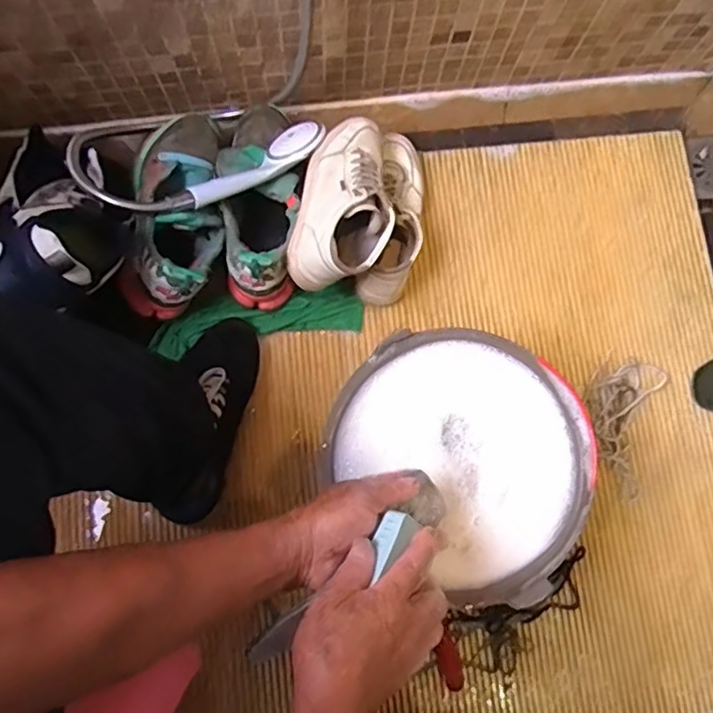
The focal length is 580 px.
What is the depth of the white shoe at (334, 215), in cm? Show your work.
Edge pixels: (363, 117), (319, 290)
True size across the view ~ 21.6 cm
Size in the image = sqrt((363 - 319)**2 + (290 - 117)**2) = 179 px
Distance from the camera = focal length * true size / size in the image = 580 * 21.6 / 179 = 70.0 cm
